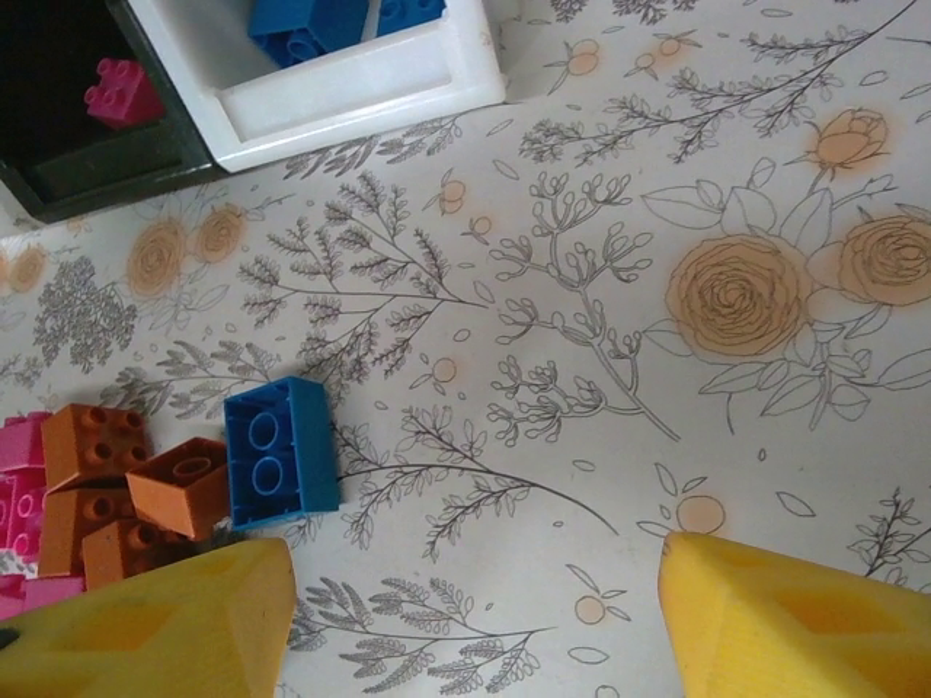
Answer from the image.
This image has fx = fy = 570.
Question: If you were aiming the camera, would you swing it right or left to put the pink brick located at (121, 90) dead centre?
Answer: Left.

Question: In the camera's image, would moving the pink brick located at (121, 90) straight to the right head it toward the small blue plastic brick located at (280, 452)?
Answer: Yes.

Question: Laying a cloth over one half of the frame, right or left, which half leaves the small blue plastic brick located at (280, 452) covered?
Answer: Left.

